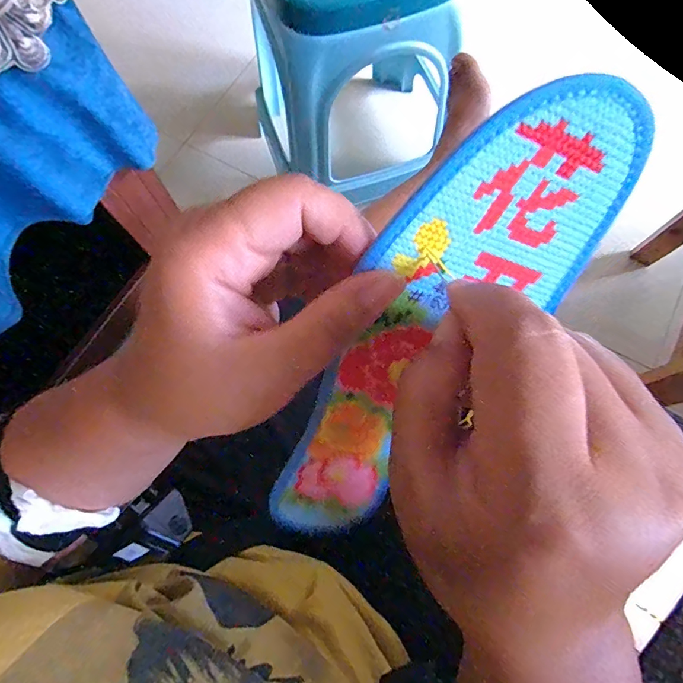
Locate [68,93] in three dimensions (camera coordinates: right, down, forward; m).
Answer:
(-0.333, -0.302, 0.527)

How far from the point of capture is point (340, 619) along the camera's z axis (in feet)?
1.011

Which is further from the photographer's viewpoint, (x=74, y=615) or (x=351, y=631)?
(x=351, y=631)

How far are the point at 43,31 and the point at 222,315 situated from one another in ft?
1.766

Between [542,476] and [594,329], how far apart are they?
1.085 meters

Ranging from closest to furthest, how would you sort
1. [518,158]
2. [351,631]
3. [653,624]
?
[518,158] → [351,631] → [653,624]

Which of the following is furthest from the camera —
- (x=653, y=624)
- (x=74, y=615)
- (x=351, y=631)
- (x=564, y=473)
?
(x=653, y=624)

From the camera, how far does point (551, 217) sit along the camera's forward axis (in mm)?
142

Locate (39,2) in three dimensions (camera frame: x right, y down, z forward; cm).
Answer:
(-31.2, -35.0, 44.7)

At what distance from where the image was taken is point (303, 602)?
11.77 inches

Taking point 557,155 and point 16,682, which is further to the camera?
point 16,682

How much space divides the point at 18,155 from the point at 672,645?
2.882 feet

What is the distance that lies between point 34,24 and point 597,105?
22.88 inches

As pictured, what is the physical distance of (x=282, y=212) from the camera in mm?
134

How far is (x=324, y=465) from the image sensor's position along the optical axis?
22.3 centimetres

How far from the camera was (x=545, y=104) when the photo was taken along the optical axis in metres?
0.116

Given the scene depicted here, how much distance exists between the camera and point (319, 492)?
0.774 feet

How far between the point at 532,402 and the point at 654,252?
1.013 metres

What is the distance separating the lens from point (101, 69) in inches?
21.71

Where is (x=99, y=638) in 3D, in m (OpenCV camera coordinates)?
(-0.106, 0.130, 0.190)

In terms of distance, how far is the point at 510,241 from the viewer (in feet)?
0.483

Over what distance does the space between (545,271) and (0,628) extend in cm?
25.5

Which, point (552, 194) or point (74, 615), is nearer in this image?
point (552, 194)
